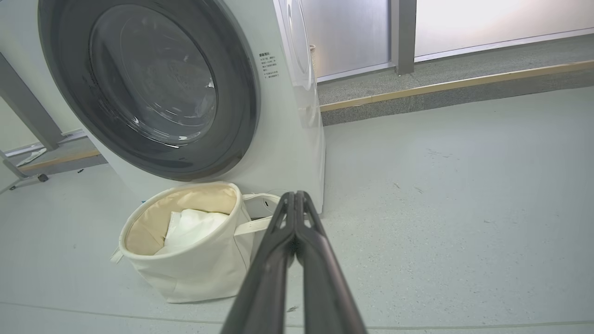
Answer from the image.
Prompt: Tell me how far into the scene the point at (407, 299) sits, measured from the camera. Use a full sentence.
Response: Seen from the camera, the point at (407, 299) lies at a depth of 480 mm.

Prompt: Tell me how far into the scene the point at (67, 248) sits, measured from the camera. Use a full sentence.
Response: Seen from the camera, the point at (67, 248) lies at a depth of 913 mm.

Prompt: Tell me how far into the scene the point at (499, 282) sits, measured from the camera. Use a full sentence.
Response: Seen from the camera, the point at (499, 282) lies at a depth of 461 mm.

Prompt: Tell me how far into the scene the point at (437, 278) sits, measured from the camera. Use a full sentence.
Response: Seen from the camera, the point at (437, 278) lies at a depth of 499 mm.

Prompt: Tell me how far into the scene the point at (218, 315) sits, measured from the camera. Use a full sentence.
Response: Seen from the camera, the point at (218, 315) lies at a depth of 540 mm.

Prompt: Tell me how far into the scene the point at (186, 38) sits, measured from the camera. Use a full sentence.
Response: Seen from the camera, the point at (186, 38) lies at a depth of 456 mm.

